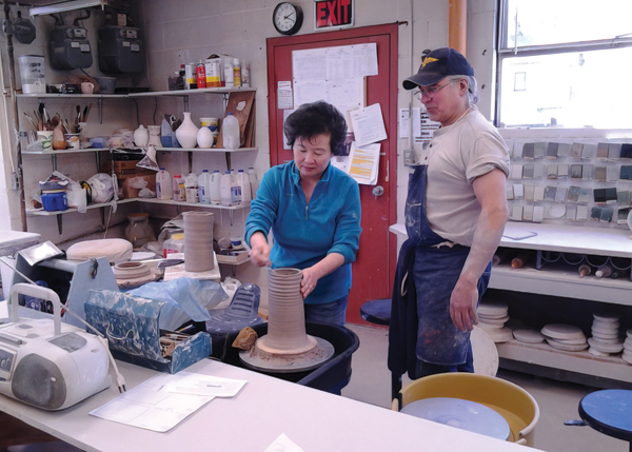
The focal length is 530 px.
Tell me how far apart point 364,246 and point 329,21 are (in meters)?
1.68

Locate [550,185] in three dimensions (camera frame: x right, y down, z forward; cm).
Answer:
(150, -26, 340)

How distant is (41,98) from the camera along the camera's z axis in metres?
4.15

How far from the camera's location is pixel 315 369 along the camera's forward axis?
5.74 ft

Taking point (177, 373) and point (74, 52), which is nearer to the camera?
point (177, 373)

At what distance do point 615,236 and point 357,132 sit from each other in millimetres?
1837

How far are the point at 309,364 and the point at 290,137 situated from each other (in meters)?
0.89

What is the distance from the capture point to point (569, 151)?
3.32m

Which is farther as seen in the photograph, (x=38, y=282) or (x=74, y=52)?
(x=74, y=52)

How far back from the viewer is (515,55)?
3.50 m

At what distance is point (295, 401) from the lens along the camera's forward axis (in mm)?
1383

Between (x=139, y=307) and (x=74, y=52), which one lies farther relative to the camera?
(x=74, y=52)

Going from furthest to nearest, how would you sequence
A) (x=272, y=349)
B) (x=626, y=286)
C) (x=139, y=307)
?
(x=626, y=286)
(x=272, y=349)
(x=139, y=307)

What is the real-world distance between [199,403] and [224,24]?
371cm

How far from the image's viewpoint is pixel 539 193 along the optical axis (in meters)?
3.42

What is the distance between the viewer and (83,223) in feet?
15.2

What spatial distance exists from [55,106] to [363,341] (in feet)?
10.1

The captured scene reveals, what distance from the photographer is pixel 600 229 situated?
3.28m

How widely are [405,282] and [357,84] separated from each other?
2.13m

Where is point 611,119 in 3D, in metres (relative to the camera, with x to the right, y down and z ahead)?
(1.83, -0.66, 3.30)

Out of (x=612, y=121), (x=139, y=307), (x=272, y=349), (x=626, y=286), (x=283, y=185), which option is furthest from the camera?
(x=612, y=121)

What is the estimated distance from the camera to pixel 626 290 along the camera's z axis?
110 inches

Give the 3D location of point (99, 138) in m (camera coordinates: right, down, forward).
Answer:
(-1.81, -0.73, 4.46)
